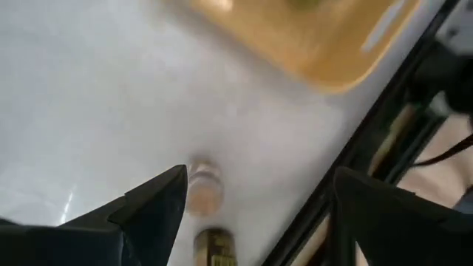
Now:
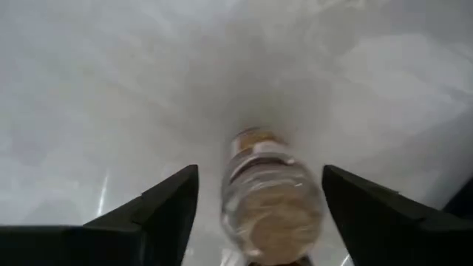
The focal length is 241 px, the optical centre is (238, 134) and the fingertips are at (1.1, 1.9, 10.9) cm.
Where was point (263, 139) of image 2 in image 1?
[204, 162]
